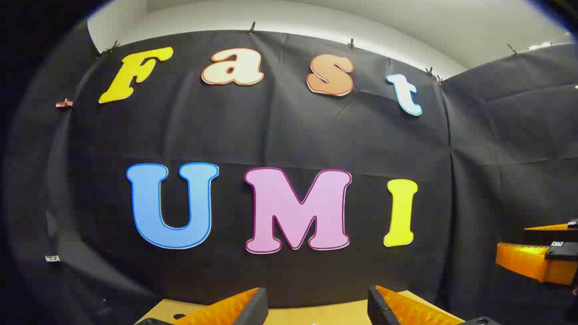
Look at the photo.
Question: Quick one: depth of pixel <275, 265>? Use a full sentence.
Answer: In camera coordinates, pixel <275, 265> has a depth of 65.7 cm.

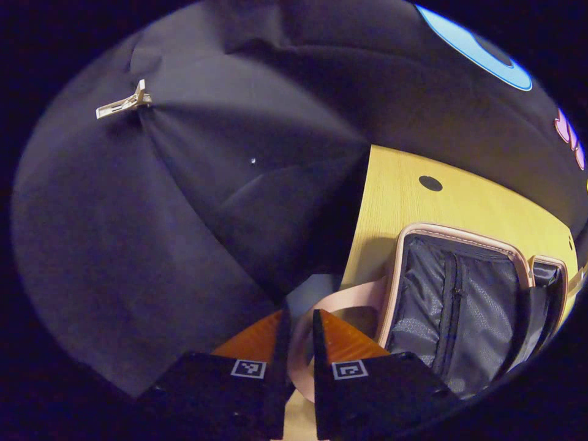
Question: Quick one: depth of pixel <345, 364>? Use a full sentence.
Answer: In camera coordinates, pixel <345, 364> has a depth of 5.9 cm.

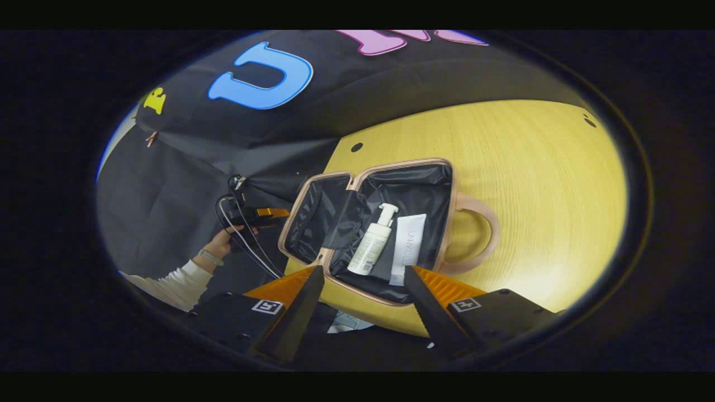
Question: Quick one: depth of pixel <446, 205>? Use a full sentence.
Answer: In camera coordinates, pixel <446, 205> has a depth of 28.4 cm.

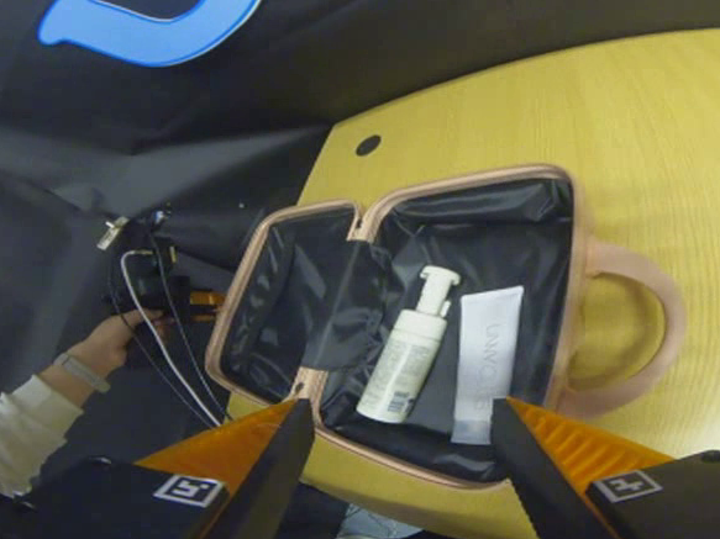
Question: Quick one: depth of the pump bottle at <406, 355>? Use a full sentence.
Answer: In camera coordinates, the pump bottle at <406, 355> has a depth of 31.8 cm.

